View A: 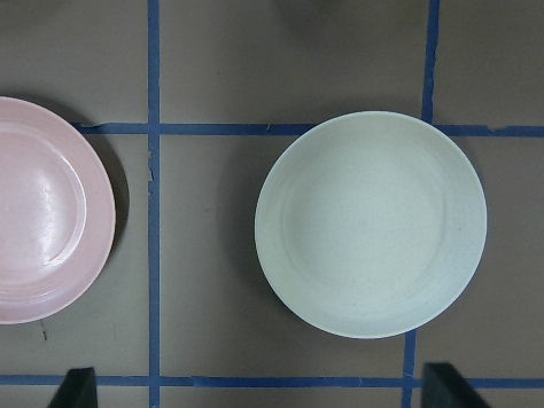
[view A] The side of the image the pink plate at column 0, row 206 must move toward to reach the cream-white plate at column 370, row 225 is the right.
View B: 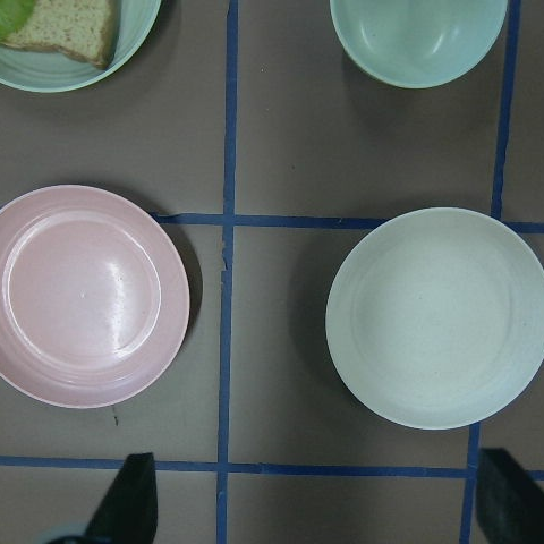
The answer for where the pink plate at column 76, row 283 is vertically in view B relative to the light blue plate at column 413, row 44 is down.
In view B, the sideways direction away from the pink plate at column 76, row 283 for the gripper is right.
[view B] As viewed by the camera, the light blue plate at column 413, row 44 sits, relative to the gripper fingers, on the right.
